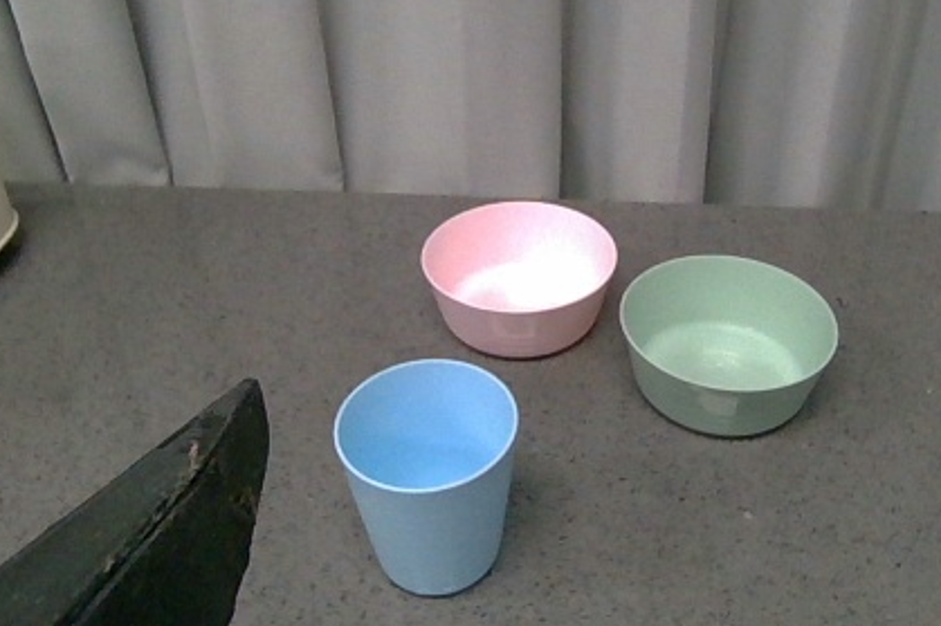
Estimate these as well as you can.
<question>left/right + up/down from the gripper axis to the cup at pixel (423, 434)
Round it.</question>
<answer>Move 6cm to the left and 23cm down.</answer>
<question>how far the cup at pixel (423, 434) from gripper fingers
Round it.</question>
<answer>About 33cm straight-line.</answer>
